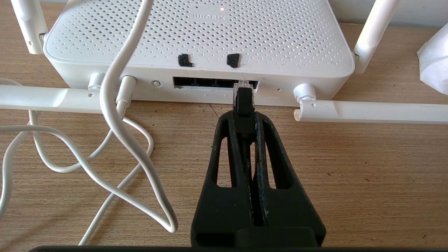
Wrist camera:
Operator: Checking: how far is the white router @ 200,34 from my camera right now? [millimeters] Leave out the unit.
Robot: 151
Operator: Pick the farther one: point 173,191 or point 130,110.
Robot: point 130,110
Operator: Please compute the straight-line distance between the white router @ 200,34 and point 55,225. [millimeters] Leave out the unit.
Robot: 139
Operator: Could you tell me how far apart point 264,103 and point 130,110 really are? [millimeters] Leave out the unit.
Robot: 96
